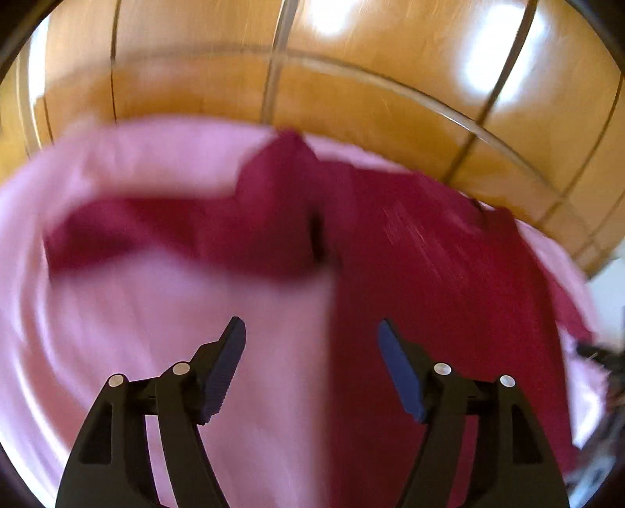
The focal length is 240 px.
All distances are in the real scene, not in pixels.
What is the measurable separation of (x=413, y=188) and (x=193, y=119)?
0.379 meters

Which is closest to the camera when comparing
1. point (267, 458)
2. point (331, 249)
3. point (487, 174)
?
point (267, 458)

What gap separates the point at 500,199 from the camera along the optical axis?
475mm

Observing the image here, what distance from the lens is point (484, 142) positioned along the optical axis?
1.199 ft

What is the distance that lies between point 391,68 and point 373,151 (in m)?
0.173

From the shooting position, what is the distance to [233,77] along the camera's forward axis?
303 millimetres

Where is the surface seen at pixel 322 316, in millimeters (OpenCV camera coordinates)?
(6, 46, 189)

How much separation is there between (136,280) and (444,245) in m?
0.327

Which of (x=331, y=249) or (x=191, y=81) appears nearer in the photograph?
(x=331, y=249)

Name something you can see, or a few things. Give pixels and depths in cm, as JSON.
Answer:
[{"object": "garment", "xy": [430, 281], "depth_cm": 22.1}, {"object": "pink sheet", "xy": [148, 312], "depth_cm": 15.5}]

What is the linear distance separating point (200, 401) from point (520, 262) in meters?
0.427

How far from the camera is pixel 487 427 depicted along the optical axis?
51 millimetres

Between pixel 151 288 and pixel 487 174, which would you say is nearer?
pixel 151 288

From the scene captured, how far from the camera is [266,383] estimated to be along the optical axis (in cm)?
15.1

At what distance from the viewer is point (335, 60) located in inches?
11.21

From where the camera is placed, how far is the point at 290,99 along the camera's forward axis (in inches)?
13.54

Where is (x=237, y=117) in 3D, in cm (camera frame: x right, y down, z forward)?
(-14.0, -25.5, 36.6)

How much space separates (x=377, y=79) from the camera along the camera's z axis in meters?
0.307
